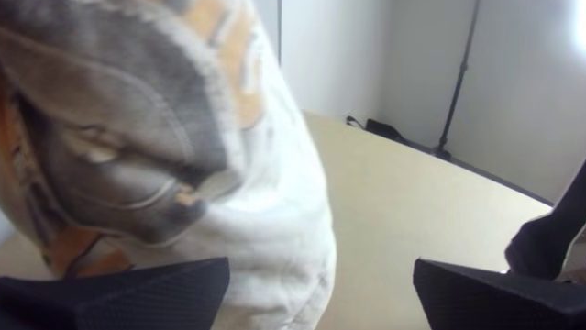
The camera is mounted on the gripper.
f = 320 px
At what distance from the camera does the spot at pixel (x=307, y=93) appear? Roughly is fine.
~1.3 m.
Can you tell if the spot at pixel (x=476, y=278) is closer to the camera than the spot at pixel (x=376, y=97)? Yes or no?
Yes.
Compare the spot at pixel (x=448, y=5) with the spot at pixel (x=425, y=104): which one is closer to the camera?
The spot at pixel (x=448, y=5).
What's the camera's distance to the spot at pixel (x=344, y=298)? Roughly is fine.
~0.3 m.
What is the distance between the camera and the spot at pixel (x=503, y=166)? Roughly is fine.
~1.6 m.
